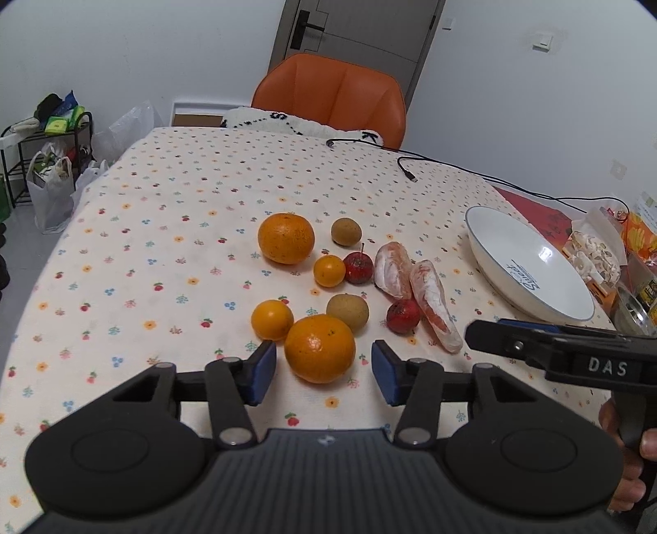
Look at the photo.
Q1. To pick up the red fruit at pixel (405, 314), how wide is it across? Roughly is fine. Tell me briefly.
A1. Best guess: 3 cm.

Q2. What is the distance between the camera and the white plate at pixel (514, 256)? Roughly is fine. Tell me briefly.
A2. Somewhere near 36 cm.

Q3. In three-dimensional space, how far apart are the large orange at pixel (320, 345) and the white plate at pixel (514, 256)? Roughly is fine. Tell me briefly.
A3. Best guess: 34 cm.

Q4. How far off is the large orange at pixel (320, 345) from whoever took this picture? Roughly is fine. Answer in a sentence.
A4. I'd say 15 cm.

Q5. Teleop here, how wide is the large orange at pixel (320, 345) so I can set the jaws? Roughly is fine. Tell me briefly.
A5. Close to 4 cm.

